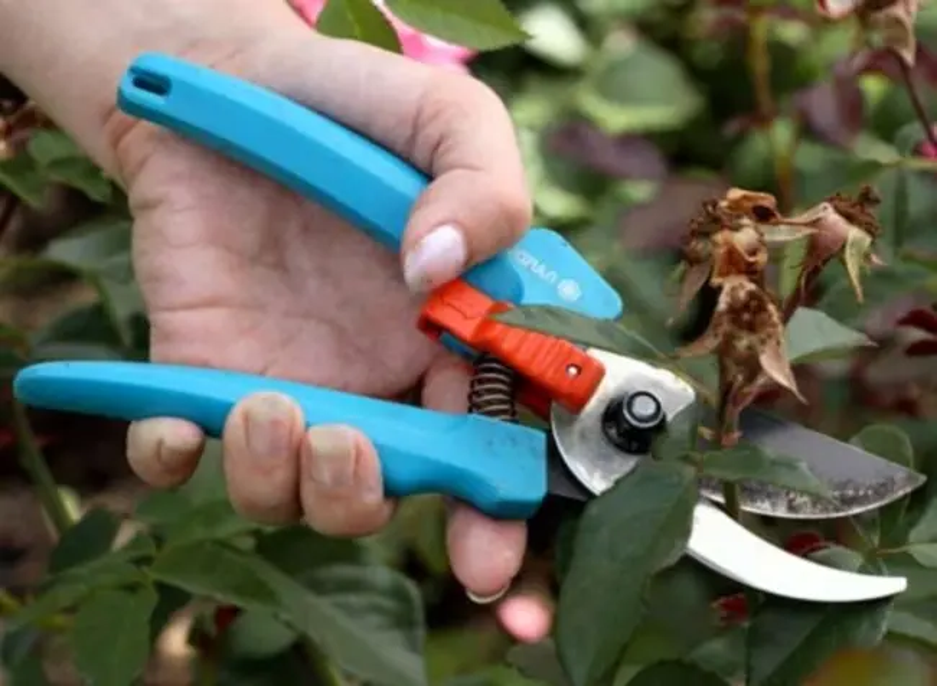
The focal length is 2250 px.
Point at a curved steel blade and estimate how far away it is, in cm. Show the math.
Pixel: (758, 427)
Endpoints: (554, 410), (917, 487)
Size in the image = √((917 - 554)² + (487 - 410)²) = 371 px
Real size ≈ 8.0 cm
Distance from the camera = focal length × real size / size in the image = 2250 × 8.0 / 371 = 48.5 cm
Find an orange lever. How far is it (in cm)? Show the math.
Pixel: (513, 346)
Endpoints: (430, 296), (594, 392)
Size in the image = √((594 - 430)² + (392 - 296)²) = 190 px
Real size ≈ 4.2 cm
Distance from the camera = focal length × real size / size in the image = 2250 × 4.2 / 190 = 49.7 cm
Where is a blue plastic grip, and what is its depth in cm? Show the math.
Pixel: (389, 427)
Endpoints: (22, 371), (545, 474)
Size in the image = √((545 - 22)² + (474 - 371)²) = 533 px
Real size ≈ 11.5 cm
Distance from the camera = focal length × real size / size in the image = 2250 × 11.5 / 533 = 48.5 cm
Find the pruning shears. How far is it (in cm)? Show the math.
Pixel: (498, 349)
Endpoints: (123, 104), (901, 580)
Size in the image = √((901 - 123)² + (580 - 104)²) = 912 px
Real size ≈ 20.1 cm
Distance from the camera = focal length × real size / size in the image = 2250 × 20.1 / 912 = 49.6 cm
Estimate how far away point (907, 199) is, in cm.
56.1
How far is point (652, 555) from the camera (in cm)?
43.3
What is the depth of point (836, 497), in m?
0.478
